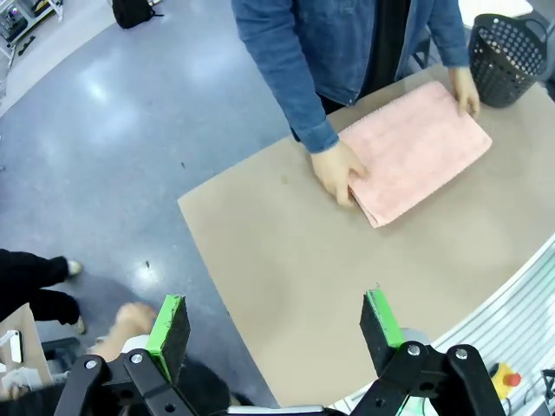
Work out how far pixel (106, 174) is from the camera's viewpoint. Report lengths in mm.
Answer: Around 1918 mm
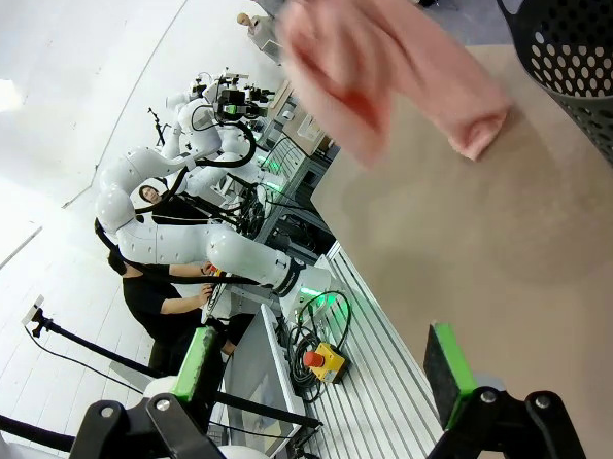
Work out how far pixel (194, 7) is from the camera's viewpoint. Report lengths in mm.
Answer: Around 3029 mm
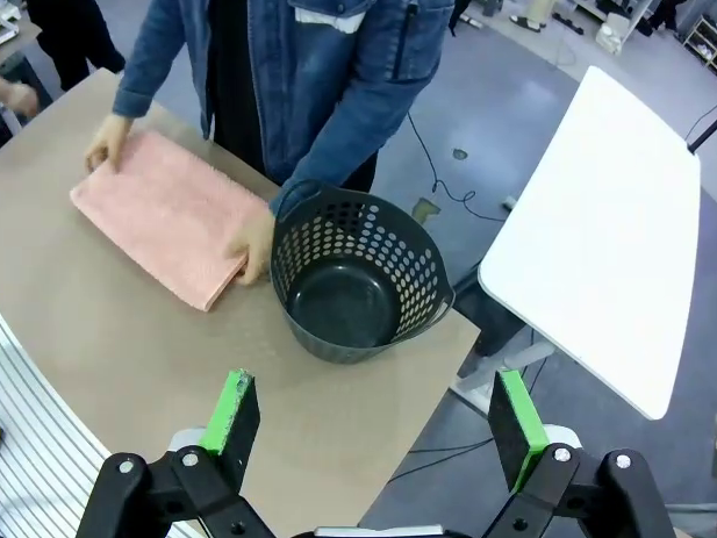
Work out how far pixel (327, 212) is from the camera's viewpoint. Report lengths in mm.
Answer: Around 654 mm
